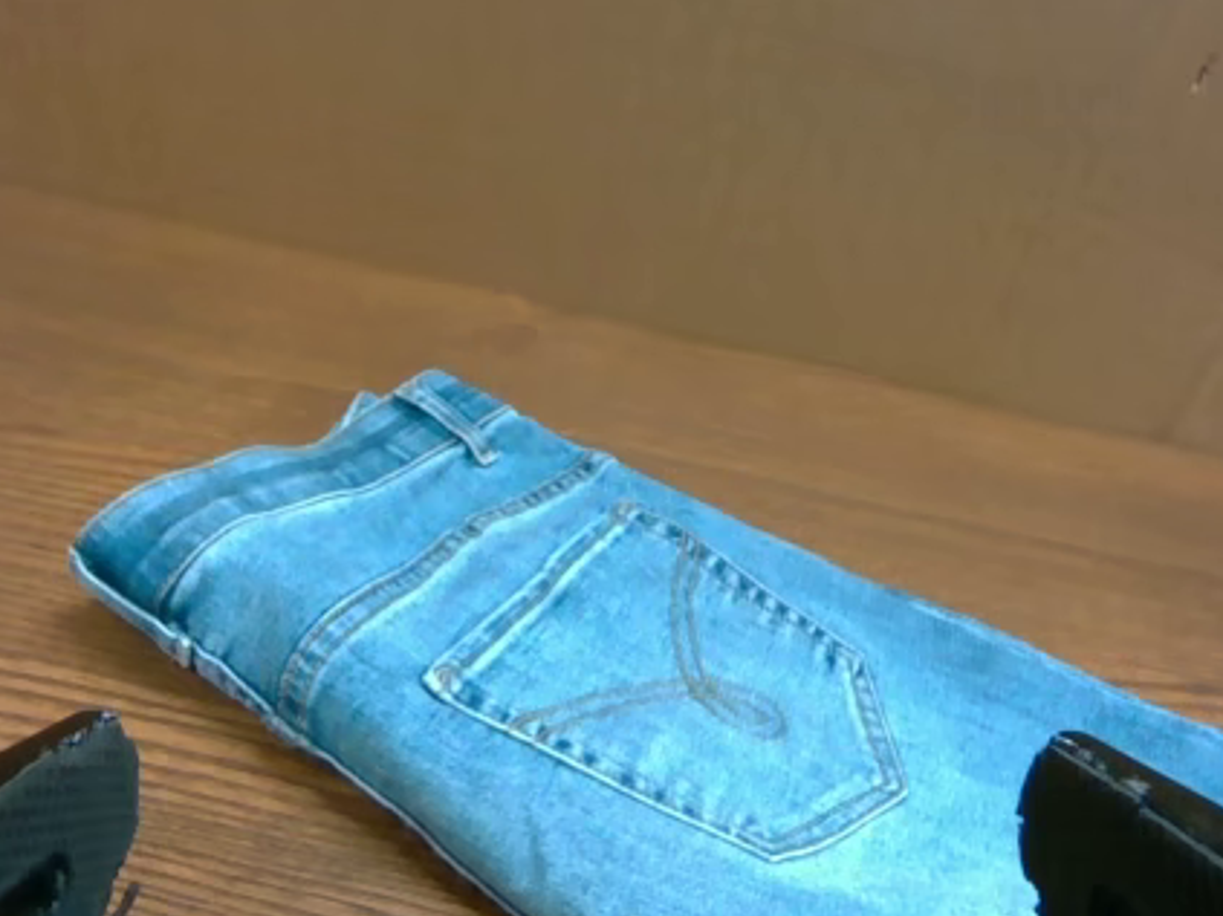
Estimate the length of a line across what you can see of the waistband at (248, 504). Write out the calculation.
Real span ≈ 16.8 cm
Edges: (94, 574), (489, 396)
Apparent span = √((489 - 94)² + (574 - 396)²) = 433 px
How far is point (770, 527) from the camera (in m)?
0.44
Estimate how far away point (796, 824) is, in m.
0.28
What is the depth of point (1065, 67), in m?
0.51
